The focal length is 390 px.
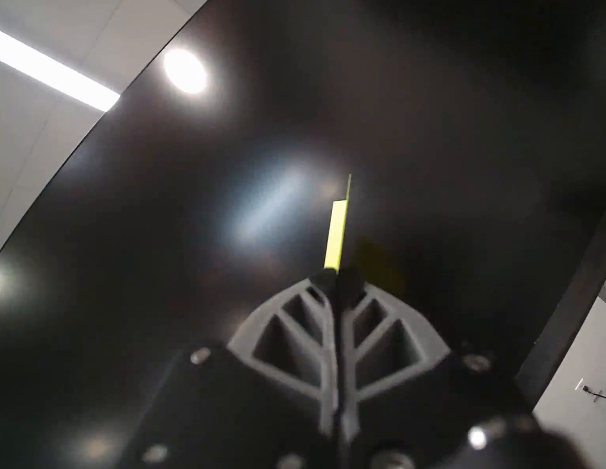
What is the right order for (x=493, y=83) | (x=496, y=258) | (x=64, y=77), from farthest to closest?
(x=64, y=77)
(x=493, y=83)
(x=496, y=258)

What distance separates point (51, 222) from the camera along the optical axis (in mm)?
289

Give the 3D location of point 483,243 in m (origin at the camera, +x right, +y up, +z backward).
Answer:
(0.091, -0.006, -0.187)

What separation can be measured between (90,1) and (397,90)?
1939 millimetres

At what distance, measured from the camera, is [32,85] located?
1586mm

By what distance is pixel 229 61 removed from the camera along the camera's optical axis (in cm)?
27.7

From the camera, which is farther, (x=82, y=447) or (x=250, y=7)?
(x=250, y=7)

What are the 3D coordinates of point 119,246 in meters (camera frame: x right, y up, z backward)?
(-0.123, -0.009, -0.260)

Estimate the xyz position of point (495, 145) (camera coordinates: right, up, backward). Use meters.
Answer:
(0.106, 0.047, -0.196)

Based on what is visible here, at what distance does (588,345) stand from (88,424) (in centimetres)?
233.1

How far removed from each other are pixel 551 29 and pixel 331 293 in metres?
0.23

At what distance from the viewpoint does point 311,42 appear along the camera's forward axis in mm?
258

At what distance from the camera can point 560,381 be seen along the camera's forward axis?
73.78 inches

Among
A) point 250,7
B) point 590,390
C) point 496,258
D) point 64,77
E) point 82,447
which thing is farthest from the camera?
point 590,390

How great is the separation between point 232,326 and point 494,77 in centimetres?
21.1

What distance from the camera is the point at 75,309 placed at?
0.26 meters

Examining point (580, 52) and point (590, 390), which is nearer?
point (580, 52)

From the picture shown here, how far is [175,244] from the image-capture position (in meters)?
0.25

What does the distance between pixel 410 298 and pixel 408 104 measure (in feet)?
0.38

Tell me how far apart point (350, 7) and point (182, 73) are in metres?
0.14

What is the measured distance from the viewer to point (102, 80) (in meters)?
1.81

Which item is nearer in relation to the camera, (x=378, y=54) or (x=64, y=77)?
(x=378, y=54)

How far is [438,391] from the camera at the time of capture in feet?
0.20
